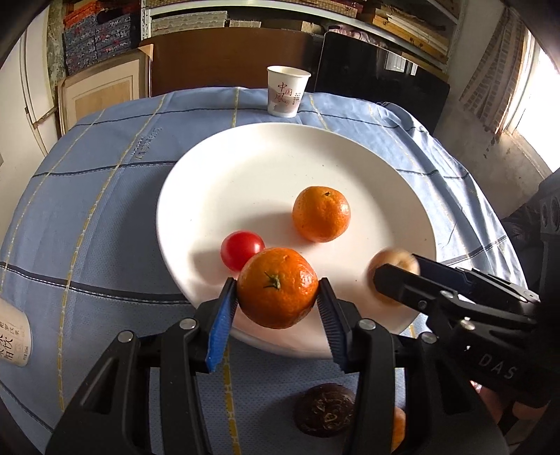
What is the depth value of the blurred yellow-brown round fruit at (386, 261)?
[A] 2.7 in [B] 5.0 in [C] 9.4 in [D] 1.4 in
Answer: [B] 5.0 in
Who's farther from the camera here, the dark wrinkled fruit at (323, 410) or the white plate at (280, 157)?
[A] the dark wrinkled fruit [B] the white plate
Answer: [B] the white plate
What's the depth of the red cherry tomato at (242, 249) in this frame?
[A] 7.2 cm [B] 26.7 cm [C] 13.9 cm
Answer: [C] 13.9 cm
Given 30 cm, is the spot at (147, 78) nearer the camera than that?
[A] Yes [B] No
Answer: [B] No
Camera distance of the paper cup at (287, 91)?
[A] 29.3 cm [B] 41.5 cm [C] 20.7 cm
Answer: [A] 29.3 cm
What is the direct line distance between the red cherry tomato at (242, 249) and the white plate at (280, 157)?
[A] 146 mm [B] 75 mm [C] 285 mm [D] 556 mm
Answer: [A] 146 mm
